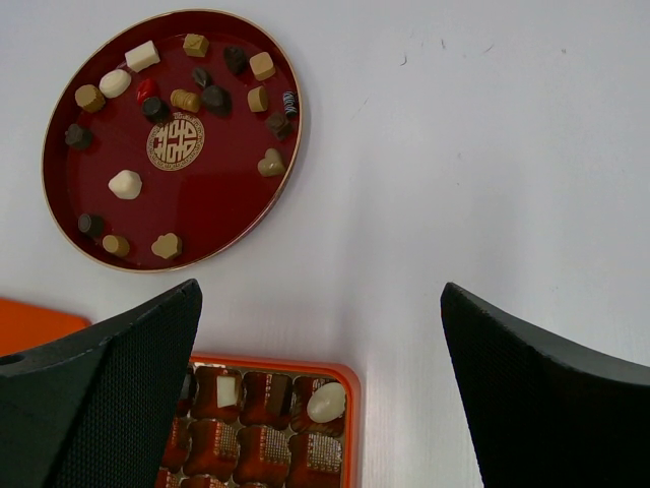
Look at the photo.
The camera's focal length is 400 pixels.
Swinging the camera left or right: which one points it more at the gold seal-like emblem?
Left

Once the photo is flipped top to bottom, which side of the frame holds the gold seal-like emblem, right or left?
Left

